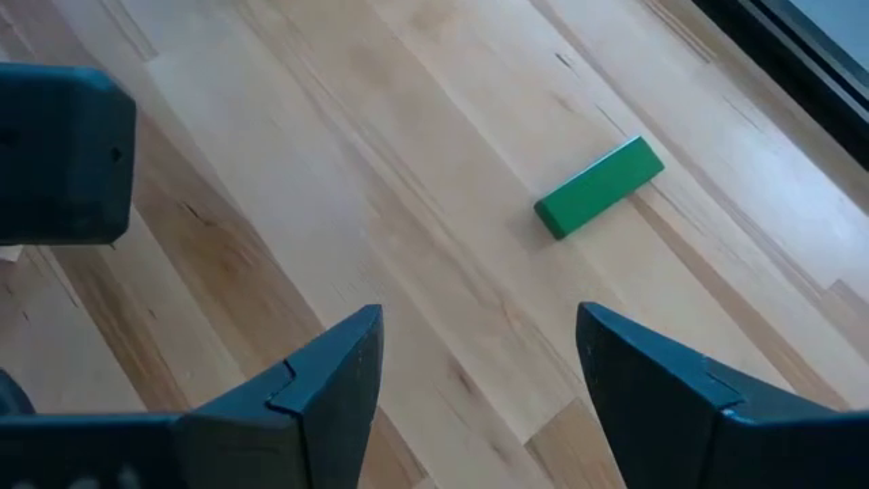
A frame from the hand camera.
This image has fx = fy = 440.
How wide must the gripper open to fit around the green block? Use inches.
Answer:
0.9 in
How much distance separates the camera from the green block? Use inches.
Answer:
9.8 in
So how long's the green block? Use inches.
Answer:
3.0 in
